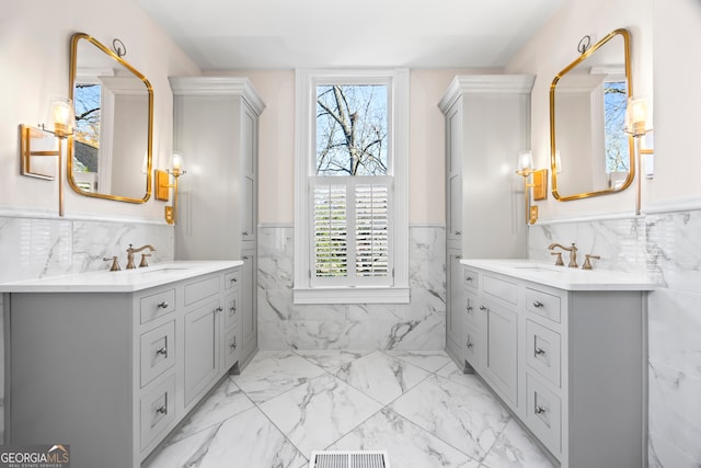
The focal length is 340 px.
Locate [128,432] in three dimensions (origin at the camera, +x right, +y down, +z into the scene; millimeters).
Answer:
(-910, 813, 1401)

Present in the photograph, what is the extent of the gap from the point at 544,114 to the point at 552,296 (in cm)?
165

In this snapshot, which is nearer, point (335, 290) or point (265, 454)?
point (265, 454)

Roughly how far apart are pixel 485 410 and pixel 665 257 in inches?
49.8

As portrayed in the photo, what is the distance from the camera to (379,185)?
3180 millimetres

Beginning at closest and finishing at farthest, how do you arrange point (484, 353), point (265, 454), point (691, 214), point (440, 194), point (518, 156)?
1. point (691, 214)
2. point (265, 454)
3. point (484, 353)
4. point (518, 156)
5. point (440, 194)

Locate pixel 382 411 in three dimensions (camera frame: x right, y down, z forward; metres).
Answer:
(0.19, 1.07, 2.05)

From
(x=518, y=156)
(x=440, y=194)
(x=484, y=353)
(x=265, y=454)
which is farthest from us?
(x=440, y=194)

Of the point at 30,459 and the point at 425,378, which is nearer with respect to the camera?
the point at 30,459

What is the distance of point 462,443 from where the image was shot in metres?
1.74

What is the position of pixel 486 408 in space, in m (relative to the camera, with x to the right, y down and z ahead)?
(0.83, 1.06, 2.08)

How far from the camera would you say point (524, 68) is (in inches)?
112

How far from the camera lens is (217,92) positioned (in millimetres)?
2730

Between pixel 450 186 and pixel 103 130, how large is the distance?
2572 millimetres

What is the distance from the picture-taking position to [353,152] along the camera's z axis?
3254 millimetres

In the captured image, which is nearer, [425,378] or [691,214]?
[691,214]

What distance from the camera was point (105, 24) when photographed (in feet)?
6.71

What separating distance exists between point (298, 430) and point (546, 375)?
4.22ft

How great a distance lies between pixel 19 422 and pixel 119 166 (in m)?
1.40

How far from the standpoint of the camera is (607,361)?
1.41 metres

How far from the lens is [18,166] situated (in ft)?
4.99

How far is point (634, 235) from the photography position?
172 centimetres

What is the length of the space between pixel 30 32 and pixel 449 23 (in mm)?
2478
